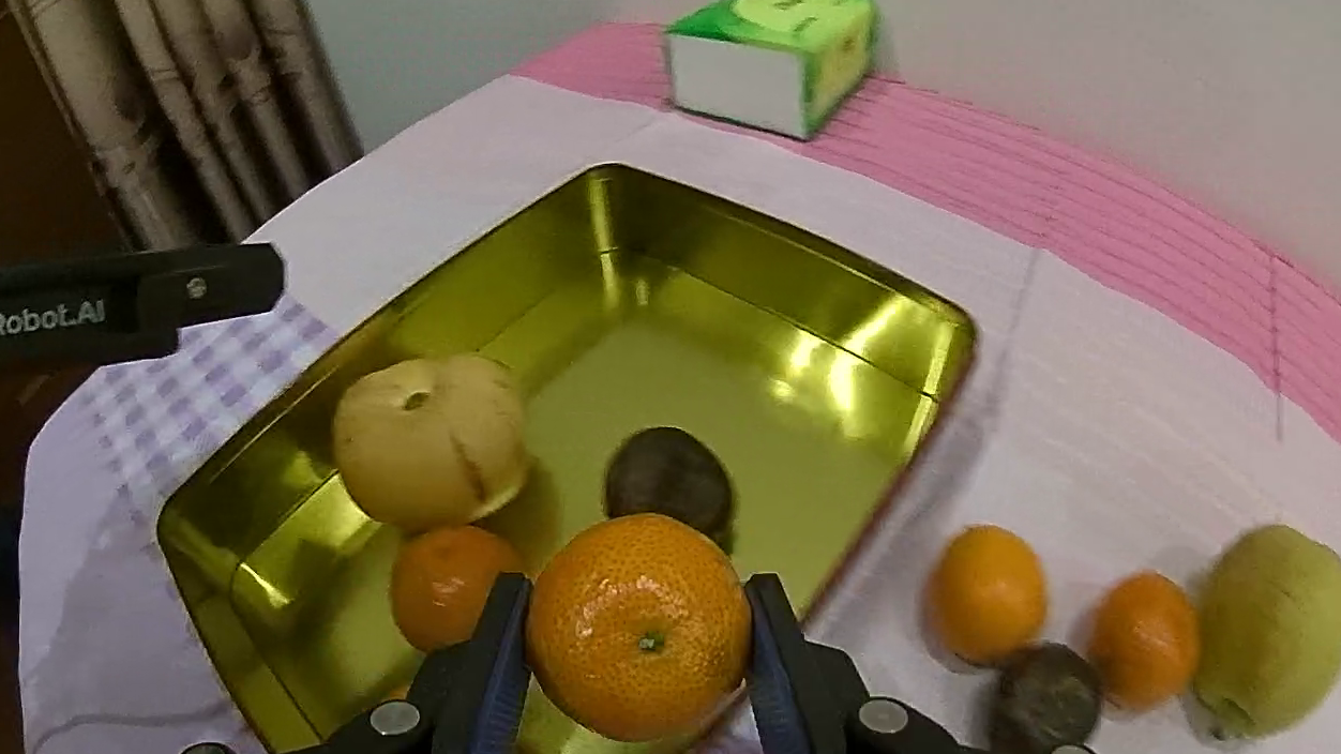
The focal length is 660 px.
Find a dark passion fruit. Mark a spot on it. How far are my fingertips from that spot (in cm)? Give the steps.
Where the fingertips would meet: at (639, 606), depth ≈ 12.9 cm
Dark passion fruit: at (667, 483), depth ≈ 19.2 cm
Ahead = object depth - fingertip depth = 19.2 - 12.9 = 6.3 cm
Right of the fingertips ≈ 0.9 cm
Down from the fingertips ≈ -1.9 cm
Straight-line distance = √(ahead² + right² + down²) = √(6.3² + 0.9² + (-1.9)²) = 6.6 cm
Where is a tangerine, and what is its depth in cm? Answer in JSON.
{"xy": [638, 626], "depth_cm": 9.5}
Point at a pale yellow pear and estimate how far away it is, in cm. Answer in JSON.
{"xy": [432, 449], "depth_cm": 18.7}
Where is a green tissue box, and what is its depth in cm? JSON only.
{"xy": [770, 56], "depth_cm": 32.4}
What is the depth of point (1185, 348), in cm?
23.2
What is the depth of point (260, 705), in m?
0.154
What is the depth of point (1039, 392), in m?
0.229
